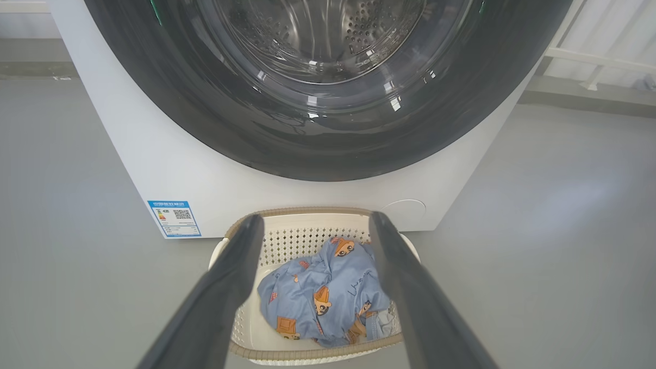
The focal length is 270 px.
- Is the point at column 162, row 133 set back farther from the camera than the point at column 52, row 142? Reply YES or NO.
- NO
- Check whether the distance from the camera to the point at column 523, row 123 is below 50 centimeters. Reply YES or NO.
- NO
- Check whether the point at column 441, row 107 lies at a greater depth than the point at column 605, row 197. Reply YES or NO.
- NO
- From the viewpoint of this shot, is the point at column 306, row 125 under 15 centimeters away? Reply YES or NO.
- NO
